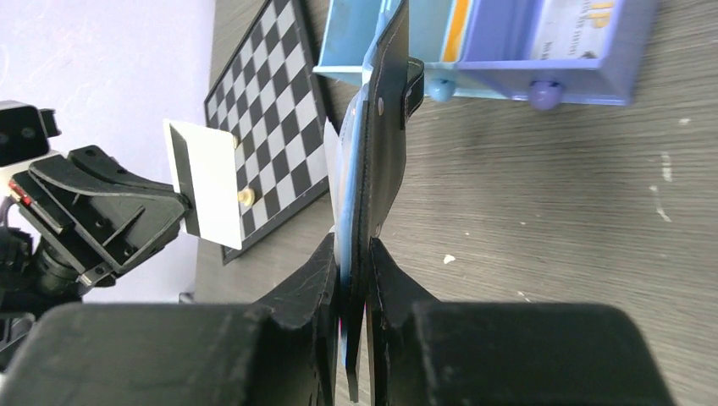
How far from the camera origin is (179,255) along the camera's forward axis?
30.48 inches

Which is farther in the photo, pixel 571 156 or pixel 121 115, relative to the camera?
pixel 121 115

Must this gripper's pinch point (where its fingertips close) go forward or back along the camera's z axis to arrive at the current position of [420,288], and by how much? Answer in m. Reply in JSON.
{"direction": "back", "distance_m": 0.057}

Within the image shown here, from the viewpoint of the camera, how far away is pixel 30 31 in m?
0.594

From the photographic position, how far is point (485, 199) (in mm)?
278

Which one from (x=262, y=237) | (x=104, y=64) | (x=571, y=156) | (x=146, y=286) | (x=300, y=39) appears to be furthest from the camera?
(x=146, y=286)

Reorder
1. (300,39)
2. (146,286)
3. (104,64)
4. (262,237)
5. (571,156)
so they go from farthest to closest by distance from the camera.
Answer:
(146,286) → (104,64) → (262,237) → (300,39) → (571,156)

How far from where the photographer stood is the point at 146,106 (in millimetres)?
710

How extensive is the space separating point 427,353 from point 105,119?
81.3 cm

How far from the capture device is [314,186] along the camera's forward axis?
0.406m

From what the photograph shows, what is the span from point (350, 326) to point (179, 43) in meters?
0.819

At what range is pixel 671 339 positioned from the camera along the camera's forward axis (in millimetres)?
193

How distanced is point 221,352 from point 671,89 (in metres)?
0.258

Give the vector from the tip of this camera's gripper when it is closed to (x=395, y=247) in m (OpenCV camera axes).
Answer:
(0.035, 0.023, 0.192)

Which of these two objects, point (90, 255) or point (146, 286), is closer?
point (90, 255)

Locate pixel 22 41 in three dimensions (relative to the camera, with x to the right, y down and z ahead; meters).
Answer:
(-0.548, -0.264, 0.589)

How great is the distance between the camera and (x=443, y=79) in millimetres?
254

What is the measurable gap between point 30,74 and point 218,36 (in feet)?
1.008

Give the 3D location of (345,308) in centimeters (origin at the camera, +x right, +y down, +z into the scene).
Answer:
(-0.4, 2.9, 10.4)

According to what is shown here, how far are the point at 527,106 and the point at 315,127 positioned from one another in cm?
22.9

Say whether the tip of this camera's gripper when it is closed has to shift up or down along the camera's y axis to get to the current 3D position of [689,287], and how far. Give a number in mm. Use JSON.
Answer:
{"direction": "down", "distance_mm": 27}

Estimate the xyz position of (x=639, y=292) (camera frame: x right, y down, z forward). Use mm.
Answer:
(157, 50, 205)

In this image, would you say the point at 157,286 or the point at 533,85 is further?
the point at 157,286

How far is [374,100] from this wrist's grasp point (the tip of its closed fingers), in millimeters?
61

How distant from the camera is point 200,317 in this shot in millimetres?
34

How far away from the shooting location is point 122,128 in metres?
0.686

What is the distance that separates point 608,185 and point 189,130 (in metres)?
0.259
